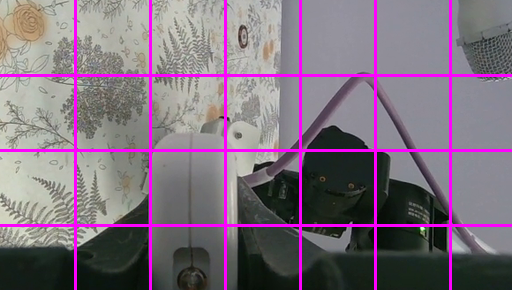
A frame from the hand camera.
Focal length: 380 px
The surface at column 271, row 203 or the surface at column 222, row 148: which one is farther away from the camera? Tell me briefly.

The surface at column 271, row 203, it's more distant.

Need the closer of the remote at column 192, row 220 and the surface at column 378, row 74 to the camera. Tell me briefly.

The remote at column 192, row 220 is nearer.

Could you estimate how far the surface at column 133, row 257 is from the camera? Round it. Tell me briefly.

3 inches.

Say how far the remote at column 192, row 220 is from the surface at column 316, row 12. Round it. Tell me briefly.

35 inches or so.

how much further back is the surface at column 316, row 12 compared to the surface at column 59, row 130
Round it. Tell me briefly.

About 23 inches further away.

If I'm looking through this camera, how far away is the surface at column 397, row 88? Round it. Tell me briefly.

It's about 34 inches away.

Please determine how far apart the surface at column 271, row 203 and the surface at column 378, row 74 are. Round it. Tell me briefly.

I'd say 23 inches.

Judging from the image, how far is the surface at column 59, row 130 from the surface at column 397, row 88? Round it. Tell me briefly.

Approximately 29 inches.

